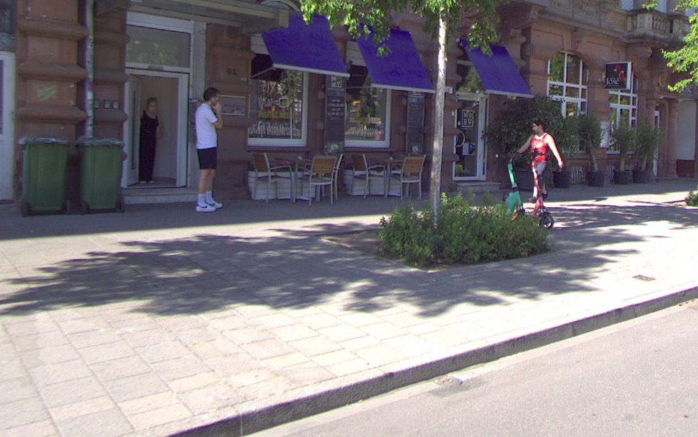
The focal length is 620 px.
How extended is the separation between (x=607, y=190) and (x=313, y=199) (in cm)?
830

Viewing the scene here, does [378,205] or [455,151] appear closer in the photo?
[378,205]

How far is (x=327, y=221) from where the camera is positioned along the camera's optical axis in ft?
30.9

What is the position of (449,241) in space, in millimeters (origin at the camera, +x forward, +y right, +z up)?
(7258, 1176, -255)

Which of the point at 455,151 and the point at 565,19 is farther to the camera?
the point at 565,19

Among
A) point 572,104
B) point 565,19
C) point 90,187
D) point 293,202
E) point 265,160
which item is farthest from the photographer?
point 572,104

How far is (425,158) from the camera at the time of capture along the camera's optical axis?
12629 mm

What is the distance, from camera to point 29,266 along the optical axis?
20.6 feet

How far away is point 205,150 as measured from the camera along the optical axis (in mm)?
9865

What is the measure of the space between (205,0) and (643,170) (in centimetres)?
1556

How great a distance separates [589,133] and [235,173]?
1086 centimetres

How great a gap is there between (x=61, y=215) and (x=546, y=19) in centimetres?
1252

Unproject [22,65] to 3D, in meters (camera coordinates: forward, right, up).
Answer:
(9.16, -4.60, 2.11)

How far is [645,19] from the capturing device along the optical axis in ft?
60.7

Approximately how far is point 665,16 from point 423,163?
1105cm

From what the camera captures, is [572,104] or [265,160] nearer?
[265,160]

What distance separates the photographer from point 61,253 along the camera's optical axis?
6806 mm

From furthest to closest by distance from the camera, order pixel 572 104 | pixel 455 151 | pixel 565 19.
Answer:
pixel 572 104 → pixel 565 19 → pixel 455 151

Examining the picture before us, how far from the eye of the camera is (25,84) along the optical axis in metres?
9.38

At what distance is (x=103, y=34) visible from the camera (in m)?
9.91

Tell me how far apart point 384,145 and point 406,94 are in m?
1.22

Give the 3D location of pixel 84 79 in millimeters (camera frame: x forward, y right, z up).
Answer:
(9901, -4050, 2080)

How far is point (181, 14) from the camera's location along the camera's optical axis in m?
10.2
